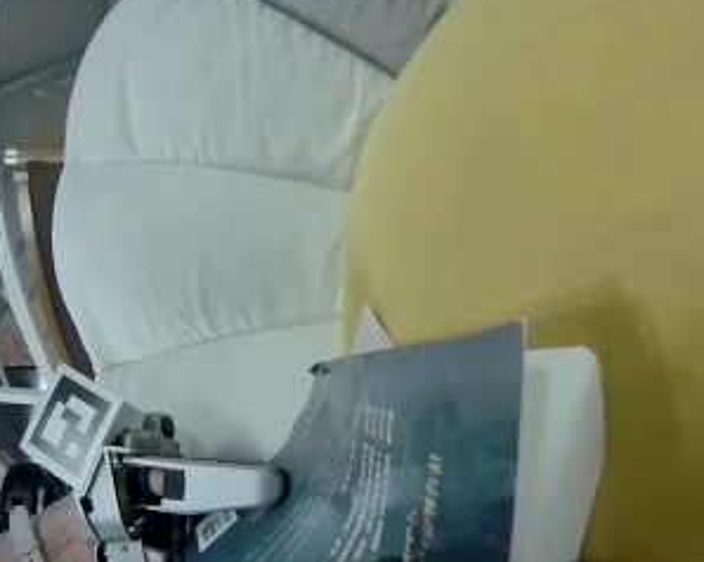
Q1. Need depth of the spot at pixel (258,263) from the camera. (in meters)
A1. 0.363 m

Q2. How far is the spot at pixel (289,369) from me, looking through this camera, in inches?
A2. 13.6 in

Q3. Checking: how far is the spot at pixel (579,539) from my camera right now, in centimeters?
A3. 6.5 cm

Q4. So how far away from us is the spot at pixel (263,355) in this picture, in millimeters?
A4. 359 mm

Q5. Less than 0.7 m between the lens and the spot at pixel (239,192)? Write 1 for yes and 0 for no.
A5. 1

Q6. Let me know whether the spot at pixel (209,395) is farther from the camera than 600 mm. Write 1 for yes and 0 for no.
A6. 0

